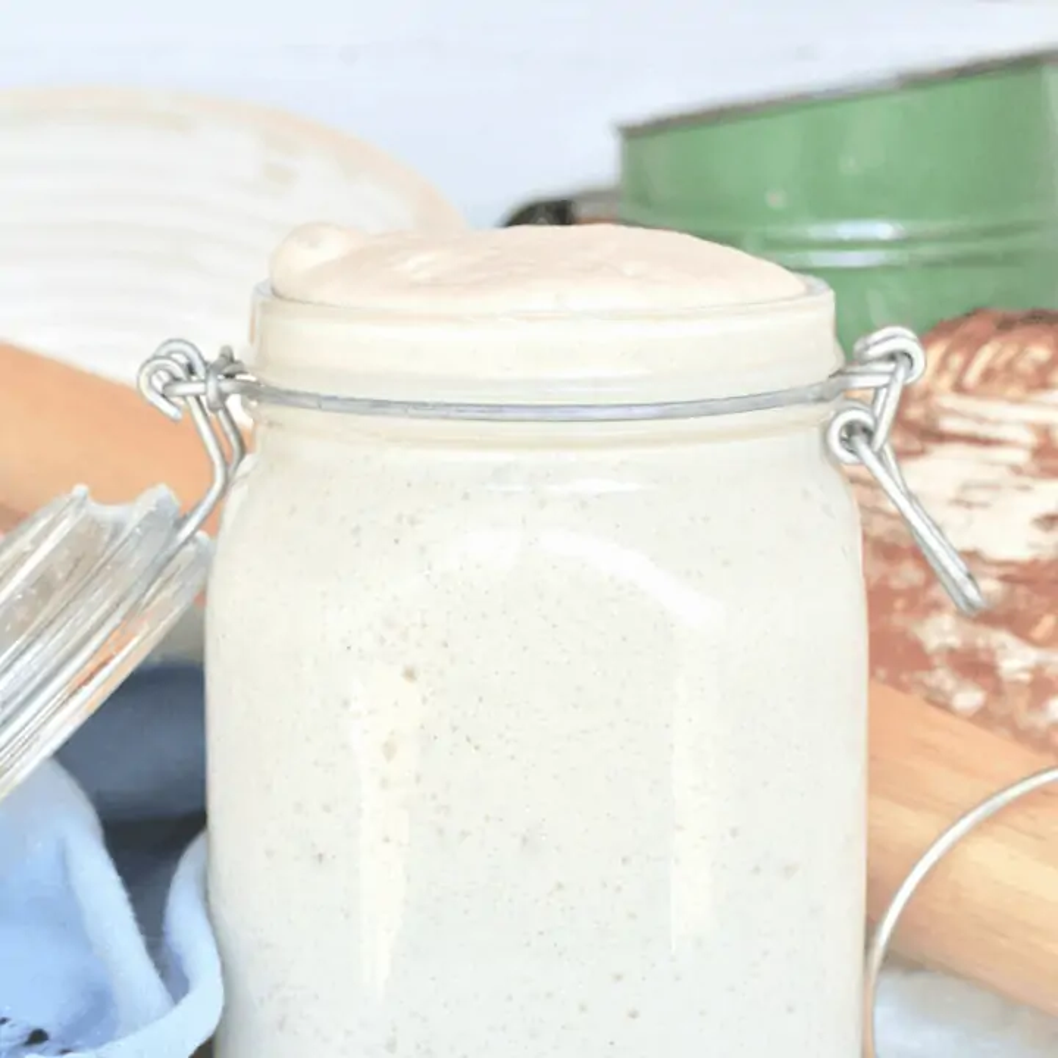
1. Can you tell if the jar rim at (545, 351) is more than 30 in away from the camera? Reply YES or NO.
NO.
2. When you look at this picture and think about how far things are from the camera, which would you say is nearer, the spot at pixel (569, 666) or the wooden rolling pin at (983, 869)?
spot at pixel (569, 666)
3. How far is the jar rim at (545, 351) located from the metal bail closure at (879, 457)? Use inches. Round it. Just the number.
3
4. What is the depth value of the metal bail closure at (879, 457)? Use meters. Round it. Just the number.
0.37
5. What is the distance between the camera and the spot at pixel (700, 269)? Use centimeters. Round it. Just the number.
35
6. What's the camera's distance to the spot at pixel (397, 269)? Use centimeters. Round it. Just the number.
35
